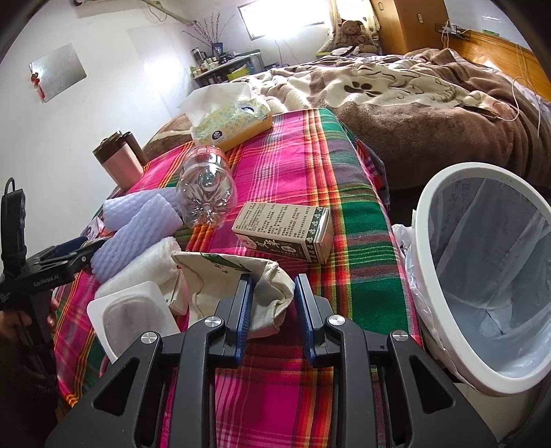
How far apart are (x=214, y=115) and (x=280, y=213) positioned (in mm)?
263

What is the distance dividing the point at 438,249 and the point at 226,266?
284mm

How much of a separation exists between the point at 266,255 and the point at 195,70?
256.9 centimetres

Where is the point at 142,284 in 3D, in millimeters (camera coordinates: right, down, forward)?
(-83, 36, 118)

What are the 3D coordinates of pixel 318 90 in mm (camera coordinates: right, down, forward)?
(165, -476, 606)

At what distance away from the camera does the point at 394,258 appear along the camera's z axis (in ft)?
0.437

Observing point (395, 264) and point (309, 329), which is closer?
point (309, 329)

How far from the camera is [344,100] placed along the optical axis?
19.51 inches

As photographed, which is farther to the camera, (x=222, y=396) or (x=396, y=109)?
(x=396, y=109)

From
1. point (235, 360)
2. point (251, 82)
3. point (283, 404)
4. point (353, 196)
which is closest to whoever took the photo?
point (235, 360)

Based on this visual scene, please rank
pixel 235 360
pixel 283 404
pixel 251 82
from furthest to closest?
pixel 251 82 > pixel 283 404 > pixel 235 360

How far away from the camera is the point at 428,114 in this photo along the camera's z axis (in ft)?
1.173

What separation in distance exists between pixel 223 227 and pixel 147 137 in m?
1.672

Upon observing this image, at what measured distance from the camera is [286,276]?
111 mm

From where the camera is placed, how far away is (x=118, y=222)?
0.591 feet

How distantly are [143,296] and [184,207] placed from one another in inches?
4.10

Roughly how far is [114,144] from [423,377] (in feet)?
1.824

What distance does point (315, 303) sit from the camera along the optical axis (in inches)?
3.62

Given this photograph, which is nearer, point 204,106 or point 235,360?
point 235,360

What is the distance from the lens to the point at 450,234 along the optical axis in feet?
0.698

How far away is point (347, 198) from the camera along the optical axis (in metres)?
0.182

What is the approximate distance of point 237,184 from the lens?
0.251 m

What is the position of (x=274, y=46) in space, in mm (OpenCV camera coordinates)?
(52, -2128, 1792)
